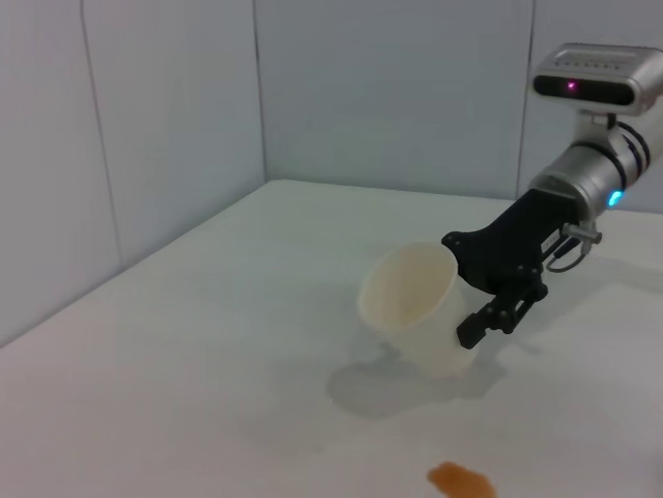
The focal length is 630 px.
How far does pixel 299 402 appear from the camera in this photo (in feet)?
1.50

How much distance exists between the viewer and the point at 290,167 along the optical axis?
37.75 inches

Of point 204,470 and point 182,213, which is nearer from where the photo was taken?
point 204,470

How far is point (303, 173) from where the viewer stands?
0.96 m

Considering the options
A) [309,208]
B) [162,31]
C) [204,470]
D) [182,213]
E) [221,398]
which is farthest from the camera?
[309,208]

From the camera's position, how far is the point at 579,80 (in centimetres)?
44.7

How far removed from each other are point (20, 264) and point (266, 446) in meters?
0.28

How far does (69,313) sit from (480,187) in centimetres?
56.2

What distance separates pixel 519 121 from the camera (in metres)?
0.83

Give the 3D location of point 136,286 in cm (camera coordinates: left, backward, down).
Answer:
(18.6, -62.7, 3.5)

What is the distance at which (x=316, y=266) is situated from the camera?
676 mm

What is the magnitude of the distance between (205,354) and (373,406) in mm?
148

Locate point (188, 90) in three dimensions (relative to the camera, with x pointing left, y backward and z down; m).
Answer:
(0.160, -0.743, -0.189)

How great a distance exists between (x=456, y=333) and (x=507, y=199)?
0.49 metres

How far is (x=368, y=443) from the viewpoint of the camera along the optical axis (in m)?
0.41

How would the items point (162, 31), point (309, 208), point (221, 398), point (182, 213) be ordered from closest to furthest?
point (221, 398)
point (162, 31)
point (182, 213)
point (309, 208)

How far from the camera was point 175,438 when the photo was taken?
0.42 metres

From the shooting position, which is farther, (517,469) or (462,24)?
(462,24)

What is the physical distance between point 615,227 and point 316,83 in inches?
17.25

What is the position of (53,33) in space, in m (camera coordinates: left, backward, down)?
(0.230, -0.540, -0.185)

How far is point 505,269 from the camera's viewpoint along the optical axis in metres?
0.43

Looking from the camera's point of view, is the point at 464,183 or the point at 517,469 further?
the point at 464,183

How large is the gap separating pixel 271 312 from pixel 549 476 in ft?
0.91
